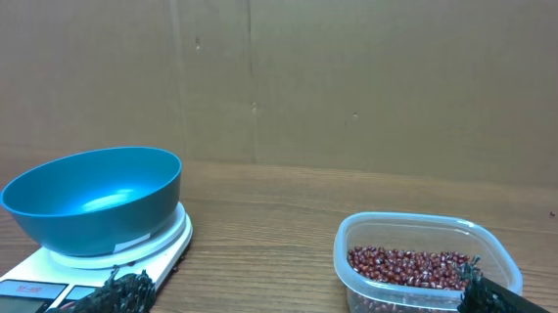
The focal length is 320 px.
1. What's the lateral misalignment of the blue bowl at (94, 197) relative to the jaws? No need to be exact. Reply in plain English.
Roughly 28 cm to the left.
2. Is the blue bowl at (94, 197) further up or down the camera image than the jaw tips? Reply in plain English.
The blue bowl at (94, 197) is further up in the camera image.
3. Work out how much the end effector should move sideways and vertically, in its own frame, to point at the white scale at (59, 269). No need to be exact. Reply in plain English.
It's 26 cm to the left and 15 cm down in the gripper's frame.
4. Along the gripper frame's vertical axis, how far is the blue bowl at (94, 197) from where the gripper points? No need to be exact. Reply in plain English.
The up/down offset of the blue bowl at (94, 197) from the tool axis, in the gripper frame, is 12 cm down.
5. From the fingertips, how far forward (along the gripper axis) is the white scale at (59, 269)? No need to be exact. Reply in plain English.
About 18 cm, forward only.
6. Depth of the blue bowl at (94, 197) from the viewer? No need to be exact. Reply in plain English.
About 40 cm.
